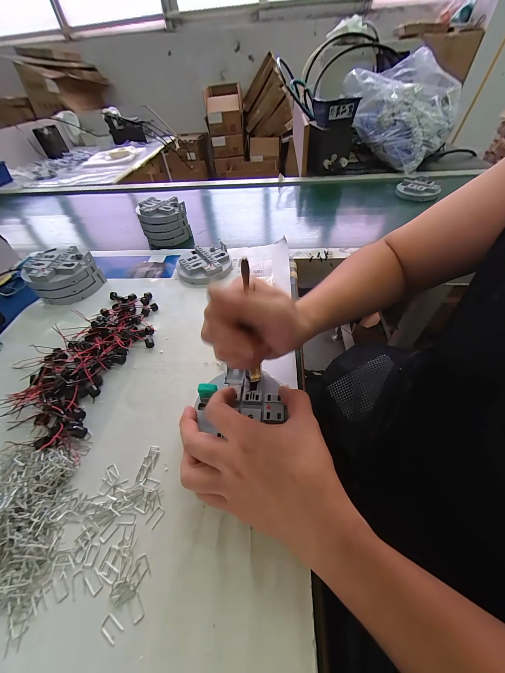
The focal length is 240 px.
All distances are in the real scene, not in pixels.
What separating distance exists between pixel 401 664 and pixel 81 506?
26.5cm

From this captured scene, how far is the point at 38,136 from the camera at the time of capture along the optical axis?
1108mm

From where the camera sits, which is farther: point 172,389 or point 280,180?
point 280,180

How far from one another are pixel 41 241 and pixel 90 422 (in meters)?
1.897

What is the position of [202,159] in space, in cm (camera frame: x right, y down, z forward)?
(-45.6, -160.6, 218.6)

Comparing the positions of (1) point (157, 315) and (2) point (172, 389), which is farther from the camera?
(1) point (157, 315)

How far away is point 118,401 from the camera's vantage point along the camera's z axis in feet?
0.955

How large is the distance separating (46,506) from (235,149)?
2.596 m

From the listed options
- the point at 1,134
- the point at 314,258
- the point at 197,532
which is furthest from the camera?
the point at 1,134

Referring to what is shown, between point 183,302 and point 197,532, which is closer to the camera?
point 197,532

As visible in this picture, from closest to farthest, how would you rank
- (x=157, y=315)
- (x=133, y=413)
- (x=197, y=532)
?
(x=197, y=532) → (x=133, y=413) → (x=157, y=315)

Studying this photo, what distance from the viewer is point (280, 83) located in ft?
6.616

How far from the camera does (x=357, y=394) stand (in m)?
0.374

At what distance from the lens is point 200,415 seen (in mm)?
261

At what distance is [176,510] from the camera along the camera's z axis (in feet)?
0.718

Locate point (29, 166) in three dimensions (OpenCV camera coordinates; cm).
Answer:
(-96.7, -73.7, 104.4)

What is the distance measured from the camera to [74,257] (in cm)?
42.2

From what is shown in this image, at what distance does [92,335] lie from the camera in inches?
13.59

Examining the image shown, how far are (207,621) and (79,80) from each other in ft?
9.434

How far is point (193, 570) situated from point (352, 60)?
4.769 ft

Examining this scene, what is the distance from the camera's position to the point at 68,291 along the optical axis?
0.402 meters

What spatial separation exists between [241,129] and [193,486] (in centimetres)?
266.2

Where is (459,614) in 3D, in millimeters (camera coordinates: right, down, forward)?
(146, 196, 170)
